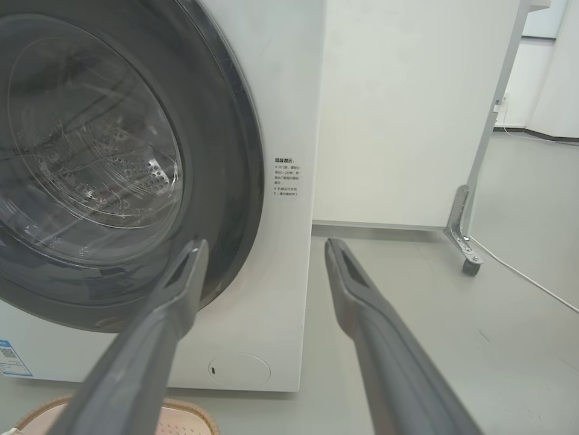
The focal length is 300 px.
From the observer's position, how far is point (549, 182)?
5.784 ft

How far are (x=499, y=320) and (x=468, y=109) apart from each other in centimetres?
58.5

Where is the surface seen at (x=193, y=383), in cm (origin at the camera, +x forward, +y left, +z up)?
(51.5, 17.6, -30.2)

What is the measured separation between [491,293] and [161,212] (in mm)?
916

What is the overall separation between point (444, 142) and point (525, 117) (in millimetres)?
2489

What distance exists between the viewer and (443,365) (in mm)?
634

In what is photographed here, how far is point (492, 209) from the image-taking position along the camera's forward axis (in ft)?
4.585

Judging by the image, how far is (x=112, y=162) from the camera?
39.0 centimetres

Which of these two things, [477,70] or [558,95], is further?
[558,95]

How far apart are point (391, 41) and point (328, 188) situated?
43.5 cm

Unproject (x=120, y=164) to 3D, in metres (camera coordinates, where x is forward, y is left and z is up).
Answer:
(0.391, 0.224, 0.070)

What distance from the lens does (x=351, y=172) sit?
0.994 meters

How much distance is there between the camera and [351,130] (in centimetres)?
93.8

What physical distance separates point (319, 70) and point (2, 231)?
0.467 meters

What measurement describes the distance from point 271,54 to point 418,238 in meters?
1.017

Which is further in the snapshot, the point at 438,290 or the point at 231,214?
the point at 438,290

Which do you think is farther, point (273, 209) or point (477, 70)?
point (477, 70)

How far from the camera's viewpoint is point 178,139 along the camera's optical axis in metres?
0.336

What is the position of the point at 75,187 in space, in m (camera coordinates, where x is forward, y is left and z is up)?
(0.407, 0.300, 0.042)

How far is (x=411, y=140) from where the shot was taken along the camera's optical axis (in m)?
0.938

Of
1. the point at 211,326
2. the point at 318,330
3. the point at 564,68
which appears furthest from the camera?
the point at 564,68

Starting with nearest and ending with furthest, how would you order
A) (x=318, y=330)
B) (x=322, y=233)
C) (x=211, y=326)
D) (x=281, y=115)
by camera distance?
(x=281, y=115), (x=211, y=326), (x=318, y=330), (x=322, y=233)

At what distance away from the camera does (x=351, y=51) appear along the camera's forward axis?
2.793 feet
